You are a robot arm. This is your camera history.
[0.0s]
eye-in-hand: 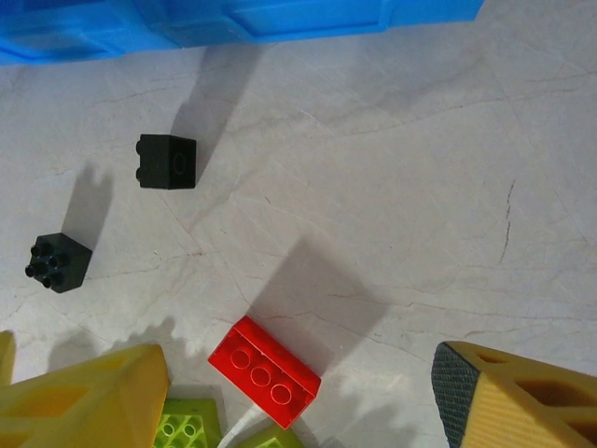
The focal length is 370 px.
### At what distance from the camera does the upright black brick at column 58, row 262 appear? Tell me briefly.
It's 24.8 centimetres away.

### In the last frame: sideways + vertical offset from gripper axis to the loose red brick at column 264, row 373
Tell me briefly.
2.0 centimetres left and 10.5 centimetres down.

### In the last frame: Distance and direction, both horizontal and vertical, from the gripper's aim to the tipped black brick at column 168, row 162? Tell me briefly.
Slide 7.4 centimetres left and 1.2 centimetres up.

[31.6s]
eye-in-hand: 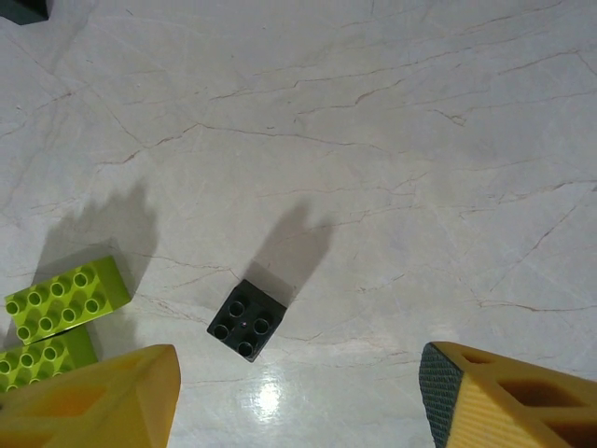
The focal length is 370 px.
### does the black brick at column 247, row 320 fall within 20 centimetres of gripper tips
Yep.

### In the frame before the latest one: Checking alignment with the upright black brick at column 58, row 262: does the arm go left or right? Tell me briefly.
Left.

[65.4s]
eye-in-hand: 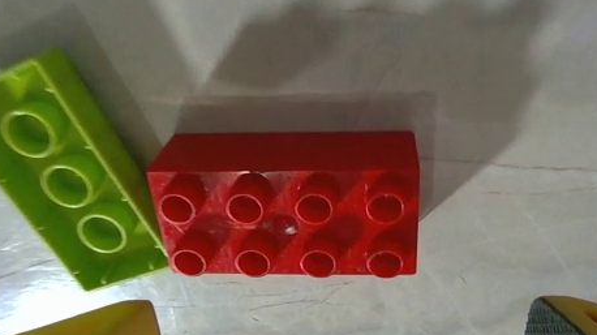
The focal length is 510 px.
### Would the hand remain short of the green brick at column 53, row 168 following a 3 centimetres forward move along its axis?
Yep.

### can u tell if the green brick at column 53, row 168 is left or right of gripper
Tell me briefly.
The green brick at column 53, row 168? left.

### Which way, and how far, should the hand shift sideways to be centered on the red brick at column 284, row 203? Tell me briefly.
1.4 centimetres left, roughly.

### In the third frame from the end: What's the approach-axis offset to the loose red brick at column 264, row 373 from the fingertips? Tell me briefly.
Roughly 9.1 centimetres.

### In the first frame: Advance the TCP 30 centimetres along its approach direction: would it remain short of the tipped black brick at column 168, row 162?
Nope.

